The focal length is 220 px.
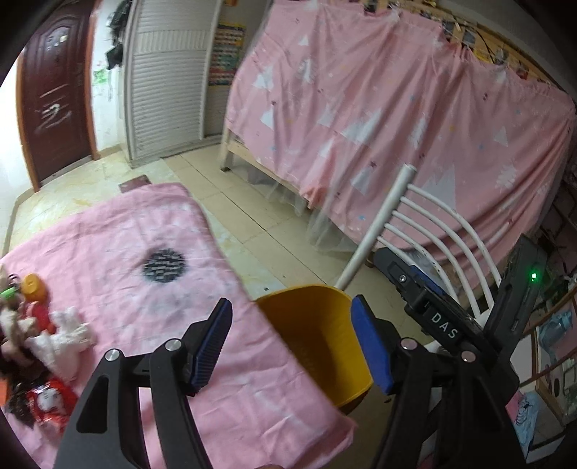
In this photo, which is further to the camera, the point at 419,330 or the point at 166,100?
the point at 166,100

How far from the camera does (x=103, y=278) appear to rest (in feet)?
0.60

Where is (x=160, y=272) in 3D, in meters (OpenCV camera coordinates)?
(-0.142, 0.029, 0.213)

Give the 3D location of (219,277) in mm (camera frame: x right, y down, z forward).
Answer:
(-76, 34, 230)

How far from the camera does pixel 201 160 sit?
5.947 ft

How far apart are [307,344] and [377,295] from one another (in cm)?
90.2

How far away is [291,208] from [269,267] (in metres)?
0.56

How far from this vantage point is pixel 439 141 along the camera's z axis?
0.78m

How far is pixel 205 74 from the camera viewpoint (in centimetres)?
143.1

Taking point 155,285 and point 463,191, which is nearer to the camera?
point 155,285

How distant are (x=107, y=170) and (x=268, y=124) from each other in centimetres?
159.8

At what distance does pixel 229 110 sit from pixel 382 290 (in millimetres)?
1639

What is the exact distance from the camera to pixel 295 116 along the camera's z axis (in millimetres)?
1165

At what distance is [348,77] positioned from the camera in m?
0.89

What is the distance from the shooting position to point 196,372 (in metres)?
0.06

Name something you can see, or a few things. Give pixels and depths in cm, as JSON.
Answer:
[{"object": "white slatted chair", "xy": [426, 231], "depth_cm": 39.4}, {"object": "yellow bin", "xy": [325, 343], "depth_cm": 47.9}, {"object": "pink-covered table", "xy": [144, 289], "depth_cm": 19.3}, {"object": "pink curtained bed", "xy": [379, 108], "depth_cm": 86.1}]

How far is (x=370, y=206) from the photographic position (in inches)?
43.01
